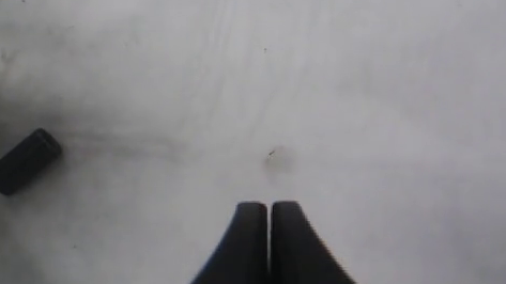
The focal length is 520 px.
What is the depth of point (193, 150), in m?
0.276
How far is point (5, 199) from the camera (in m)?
0.279
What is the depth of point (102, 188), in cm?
27.5
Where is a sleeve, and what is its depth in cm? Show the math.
Position in the image: (25, 160)
Opposite edges: (12, 148), (36, 177)
Size in pixels = √((36 - 12)² + (177 - 148)²) = 38 px
Actual size ≈ 1.9 cm
Depth = focal length · actual size / size in pixels = 520 · 1.9 / 38 = 26.0 cm
